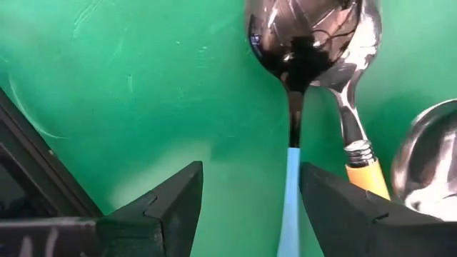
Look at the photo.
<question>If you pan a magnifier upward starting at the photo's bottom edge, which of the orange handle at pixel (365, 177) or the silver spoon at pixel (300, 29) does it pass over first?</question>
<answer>the orange handle</answer>
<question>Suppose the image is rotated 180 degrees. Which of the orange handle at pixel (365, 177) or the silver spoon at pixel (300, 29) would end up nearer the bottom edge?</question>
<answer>the silver spoon</answer>
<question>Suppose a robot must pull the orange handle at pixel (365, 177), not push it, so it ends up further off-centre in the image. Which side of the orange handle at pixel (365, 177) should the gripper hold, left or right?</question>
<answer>right</answer>
